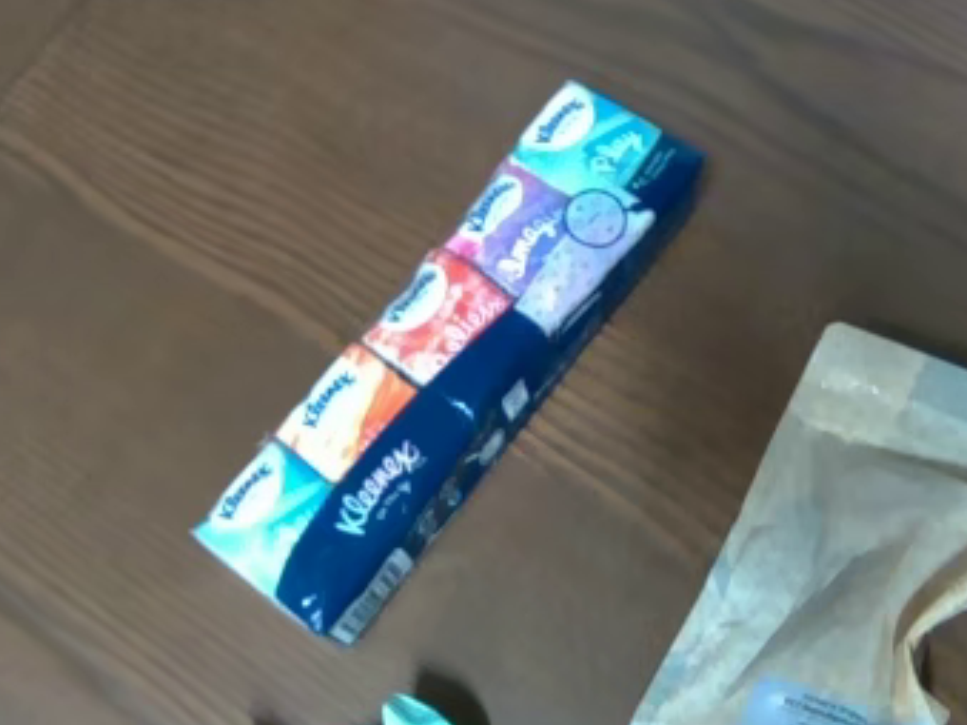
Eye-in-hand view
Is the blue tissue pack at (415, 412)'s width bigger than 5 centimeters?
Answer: yes
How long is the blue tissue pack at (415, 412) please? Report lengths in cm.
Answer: It measures roughly 26.6 centimeters.
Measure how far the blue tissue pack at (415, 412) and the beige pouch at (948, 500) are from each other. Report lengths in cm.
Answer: Roughly 21.9 centimeters.
